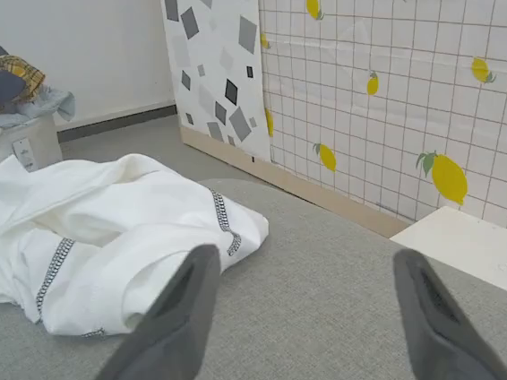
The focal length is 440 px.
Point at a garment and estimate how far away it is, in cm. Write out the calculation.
Pixel: (103, 228)
Endpoints: (52, 333), (143, 155)
Apparent size = sqrt((143 - 52)^2 + (333 - 155)^2) = 200 px
Physical size: about 14.6 cm
Depth = focal length * physical size / apparent size = 440 * 14.6 / 200 = 32.1 cm
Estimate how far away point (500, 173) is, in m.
0.79
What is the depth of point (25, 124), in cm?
122.7
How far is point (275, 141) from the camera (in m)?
1.25
